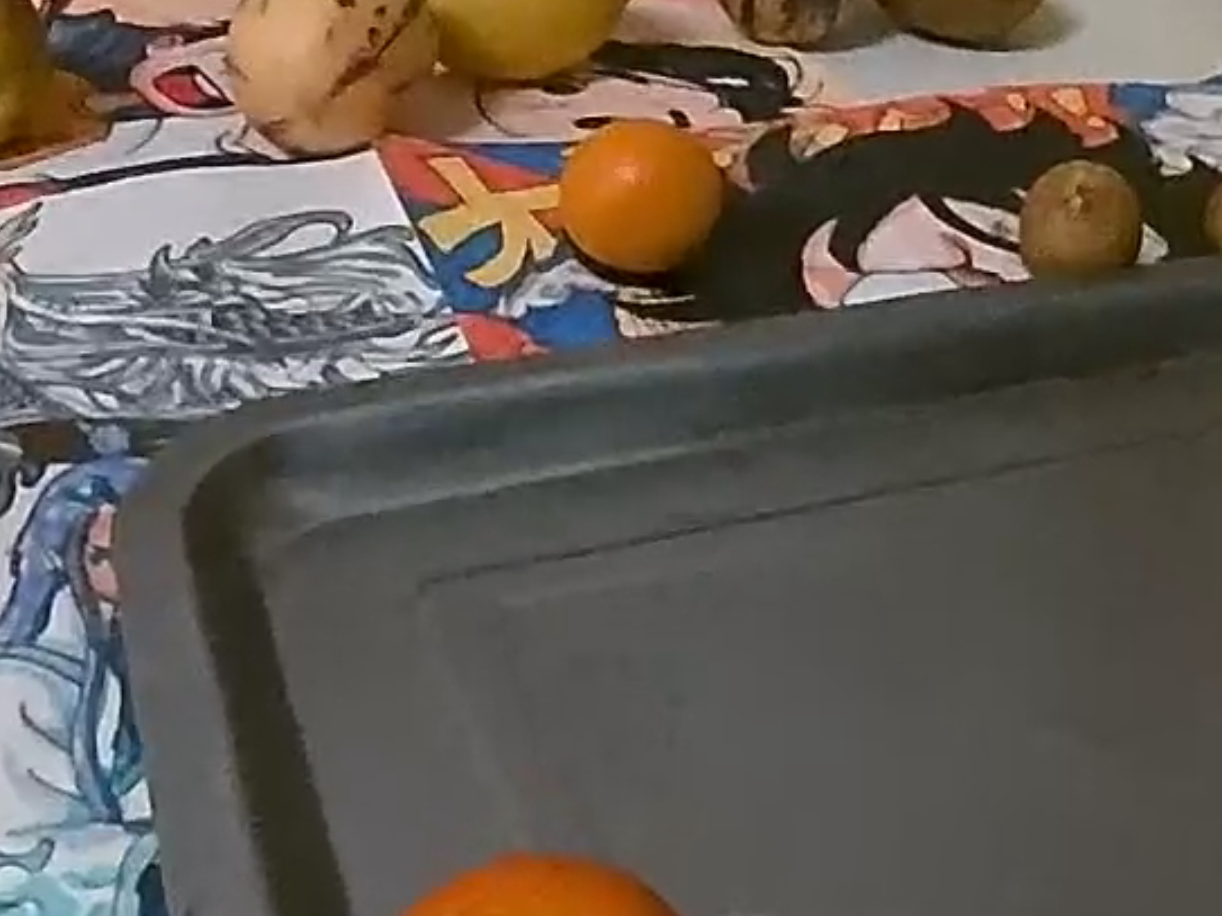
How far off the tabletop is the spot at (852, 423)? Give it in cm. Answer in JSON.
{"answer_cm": 0.0}
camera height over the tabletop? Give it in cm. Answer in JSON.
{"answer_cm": 15.8}
